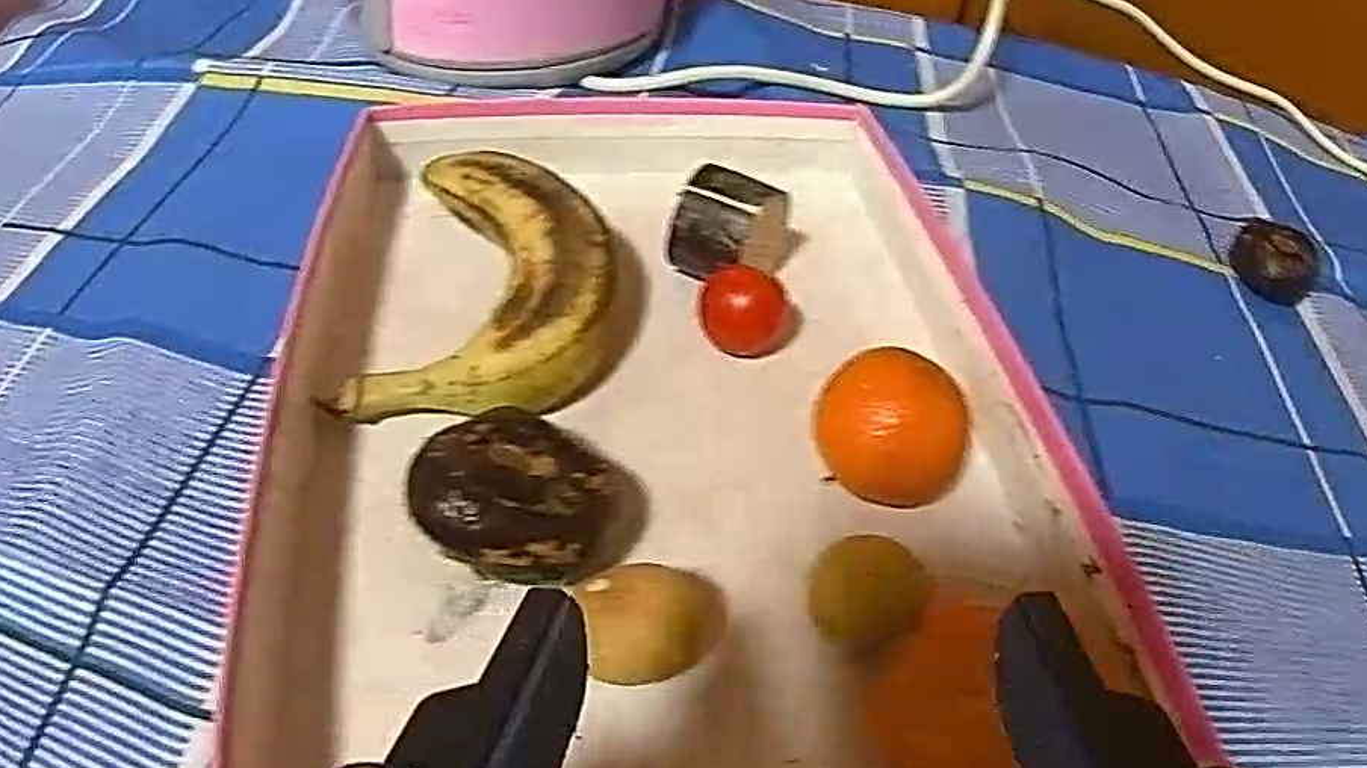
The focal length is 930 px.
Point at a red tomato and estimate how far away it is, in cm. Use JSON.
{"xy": [746, 312], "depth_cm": 25.9}
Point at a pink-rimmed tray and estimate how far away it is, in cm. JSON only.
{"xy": [297, 369], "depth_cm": 21.1}
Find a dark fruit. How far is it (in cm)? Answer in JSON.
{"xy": [516, 498], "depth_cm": 18.3}
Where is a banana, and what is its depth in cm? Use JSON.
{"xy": [539, 294], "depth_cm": 24.3}
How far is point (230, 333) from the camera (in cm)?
25.1
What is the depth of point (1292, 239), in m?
0.369
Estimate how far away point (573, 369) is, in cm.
23.7
